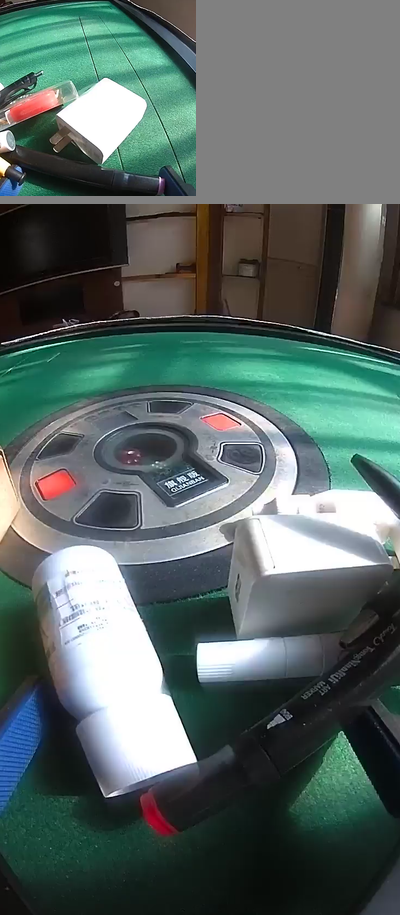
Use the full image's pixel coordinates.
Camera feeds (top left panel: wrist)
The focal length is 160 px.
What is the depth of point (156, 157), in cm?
12.2
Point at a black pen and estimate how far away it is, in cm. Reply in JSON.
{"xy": [19, 85], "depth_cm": 14.0}
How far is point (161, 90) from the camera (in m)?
0.17
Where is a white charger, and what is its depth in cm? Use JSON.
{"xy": [103, 116], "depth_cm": 11.0}
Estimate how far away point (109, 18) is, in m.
0.32
